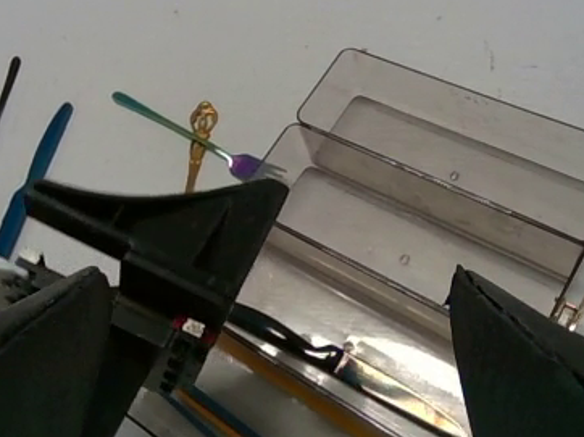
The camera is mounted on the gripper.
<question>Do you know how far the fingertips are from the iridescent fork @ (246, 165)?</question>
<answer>39.4 centimeters.</answer>
